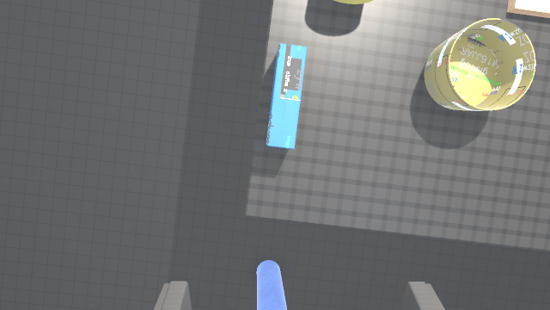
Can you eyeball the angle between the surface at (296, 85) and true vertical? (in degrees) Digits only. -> 90
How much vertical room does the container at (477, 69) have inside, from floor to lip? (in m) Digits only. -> 0.048
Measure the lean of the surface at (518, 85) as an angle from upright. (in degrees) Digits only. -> 3
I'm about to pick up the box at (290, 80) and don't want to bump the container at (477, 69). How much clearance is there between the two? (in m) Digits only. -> 0.136
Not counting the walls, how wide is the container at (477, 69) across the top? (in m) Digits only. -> 0.085
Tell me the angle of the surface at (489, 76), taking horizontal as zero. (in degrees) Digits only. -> 0
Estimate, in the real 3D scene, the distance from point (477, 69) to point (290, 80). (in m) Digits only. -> 0.217
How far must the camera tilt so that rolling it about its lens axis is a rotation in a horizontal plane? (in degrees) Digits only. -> 5
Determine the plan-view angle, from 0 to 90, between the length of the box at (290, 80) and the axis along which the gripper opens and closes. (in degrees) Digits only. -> 83
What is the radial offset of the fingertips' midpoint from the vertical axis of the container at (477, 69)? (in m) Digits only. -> 0.248
